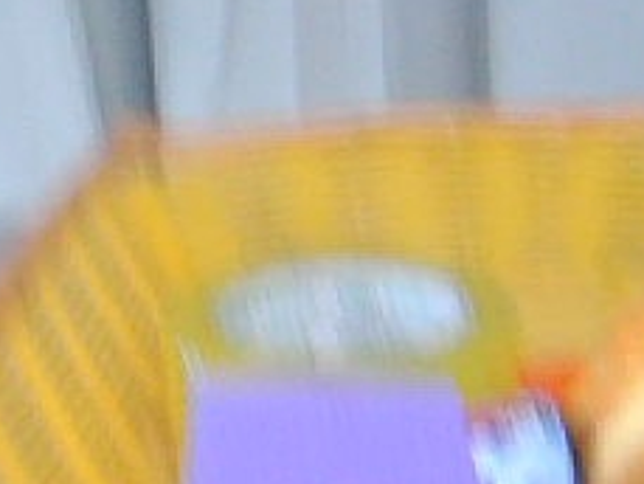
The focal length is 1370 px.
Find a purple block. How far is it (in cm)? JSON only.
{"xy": [355, 460], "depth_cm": 28.3}
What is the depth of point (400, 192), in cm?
56.7
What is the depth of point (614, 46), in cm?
68.8
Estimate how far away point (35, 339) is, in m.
0.39
